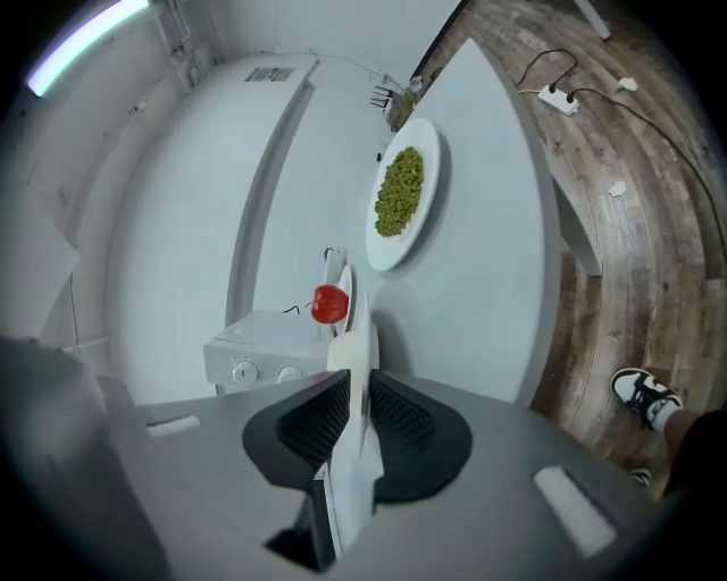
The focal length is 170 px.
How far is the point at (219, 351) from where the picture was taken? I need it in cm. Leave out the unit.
23

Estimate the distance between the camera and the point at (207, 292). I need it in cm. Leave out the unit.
103

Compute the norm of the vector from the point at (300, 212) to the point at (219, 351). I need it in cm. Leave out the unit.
137

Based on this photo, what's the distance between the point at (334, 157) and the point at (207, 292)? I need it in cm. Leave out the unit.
161

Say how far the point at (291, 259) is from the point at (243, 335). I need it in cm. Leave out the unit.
114

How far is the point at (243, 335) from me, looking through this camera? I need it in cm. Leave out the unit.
30

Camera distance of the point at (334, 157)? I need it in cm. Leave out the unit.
140

